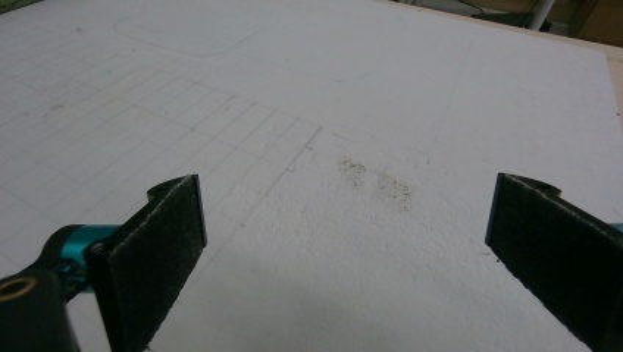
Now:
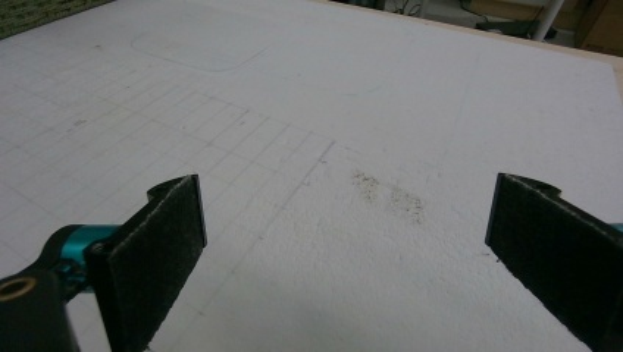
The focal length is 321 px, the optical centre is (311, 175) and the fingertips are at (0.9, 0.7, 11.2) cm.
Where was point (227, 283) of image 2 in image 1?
[206, 271]
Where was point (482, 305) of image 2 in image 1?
[469, 294]
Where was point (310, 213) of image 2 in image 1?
[295, 200]
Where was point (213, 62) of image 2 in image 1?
[199, 47]
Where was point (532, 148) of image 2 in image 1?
[524, 136]
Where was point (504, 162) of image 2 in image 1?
[495, 149]
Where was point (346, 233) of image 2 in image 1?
[330, 221]
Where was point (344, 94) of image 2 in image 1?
[333, 80]
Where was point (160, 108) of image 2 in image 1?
[142, 93]
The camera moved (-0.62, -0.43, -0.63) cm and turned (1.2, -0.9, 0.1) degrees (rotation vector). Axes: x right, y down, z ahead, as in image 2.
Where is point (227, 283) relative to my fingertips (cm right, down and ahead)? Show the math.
In image 1: (206, 271)
Lens distortion: small
Corrected for the turn = (206, 271) rotated by (-1.2, 0.9, -0.1) degrees = (211, 278)
Parallax in x = 211 - 227 = -16 px
Pixels from centre = 211 - 311 = -100 px
Depth = (focal length · move right - pixels from centre · move ahead) / parallax = (321 · (-0.62) - (-100) · (-0.63)) / (-16) = (-199.02 - 63) / (-16) = -262.02 / (-16) = 16.4 cm
Right of the camera = (x - centre x) · depth / focal length = (227 - 311) · 16.4 / 321 = -4.3 cm
Down from the camera = (y - centre y) · depth / focal length = (283 - 175) · 16.4 / 321 = 5.5 cm
From the fingertips = (right, down, depth) - fingertips = (-4.3, 5.5, 16.4) - (0.9, 0.7, 11.2) = (-5.2, 4.8, 5.2) cm
Would the fingertips close on that exact spot? no
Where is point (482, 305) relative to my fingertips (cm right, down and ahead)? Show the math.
In image 1: (469, 294)
Lens distortion: small
Corrected for the turn = (469, 294) rotated by (-1.2, 0.9, -0.1) degrees = (477, 302)
Parallax in x = 477 - 482 = -5 px, too small to triangulate
Depth ≈ 15.2 cm
Right of the camera ≈ 8.2 cm
Down from the camera ≈ 6.3 cm
From the fingertips = (right, down, depth) - fingertips = (8.2, 6.3, 15.2) - (0.9, 0.7, 11.2) = (7.3, 5.6, 4.0) cm
Would the fingertips close on that exact spot? no
